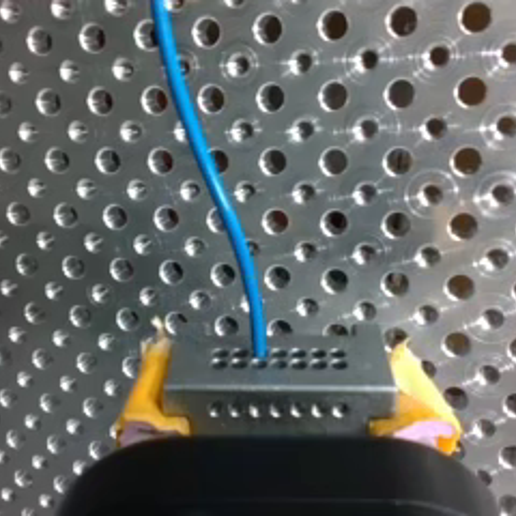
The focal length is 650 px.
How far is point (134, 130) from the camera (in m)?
0.223
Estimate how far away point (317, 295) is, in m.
0.221
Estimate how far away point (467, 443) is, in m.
0.225
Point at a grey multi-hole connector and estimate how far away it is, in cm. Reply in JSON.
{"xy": [314, 390], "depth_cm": 12.1}
